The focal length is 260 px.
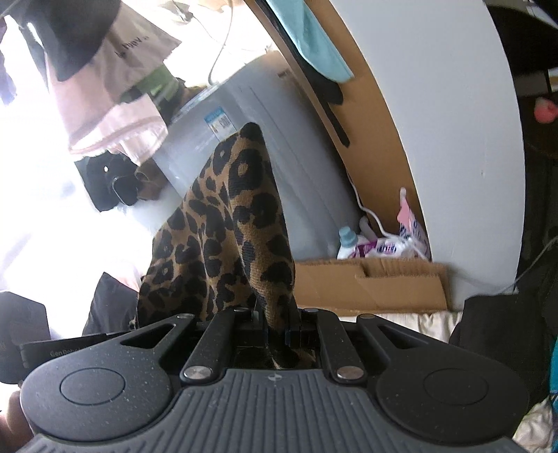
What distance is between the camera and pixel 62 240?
84.1 cm

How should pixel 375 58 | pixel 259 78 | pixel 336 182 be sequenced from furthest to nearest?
pixel 336 182 > pixel 259 78 > pixel 375 58

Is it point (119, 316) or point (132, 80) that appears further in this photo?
point (119, 316)

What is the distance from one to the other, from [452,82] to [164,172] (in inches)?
34.82

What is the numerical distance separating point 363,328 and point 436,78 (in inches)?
16.15

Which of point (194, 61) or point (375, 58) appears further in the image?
point (194, 61)

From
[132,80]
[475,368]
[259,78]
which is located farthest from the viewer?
[259,78]

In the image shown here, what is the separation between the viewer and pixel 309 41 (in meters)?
0.534

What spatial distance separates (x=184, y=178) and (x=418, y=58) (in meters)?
0.753

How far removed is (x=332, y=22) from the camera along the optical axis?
497mm

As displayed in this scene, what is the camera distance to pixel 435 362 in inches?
2.17

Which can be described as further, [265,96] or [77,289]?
[77,289]

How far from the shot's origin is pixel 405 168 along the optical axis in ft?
2.357

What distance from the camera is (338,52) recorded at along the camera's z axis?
54.3 centimetres

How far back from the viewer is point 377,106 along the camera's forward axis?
0.626m

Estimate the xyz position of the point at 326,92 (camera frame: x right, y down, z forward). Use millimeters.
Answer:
(138, -414, 647)

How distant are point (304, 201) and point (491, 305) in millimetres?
601

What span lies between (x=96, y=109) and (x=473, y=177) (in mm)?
773

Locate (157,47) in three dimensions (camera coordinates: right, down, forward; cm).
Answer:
(-30.9, -49.2, 48.0)

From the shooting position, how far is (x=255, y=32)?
0.718 meters

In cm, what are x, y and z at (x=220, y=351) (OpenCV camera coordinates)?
(-1.6, 3.1, 6.6)

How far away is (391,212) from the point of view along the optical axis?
0.846 metres

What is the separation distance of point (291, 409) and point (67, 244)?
1226mm
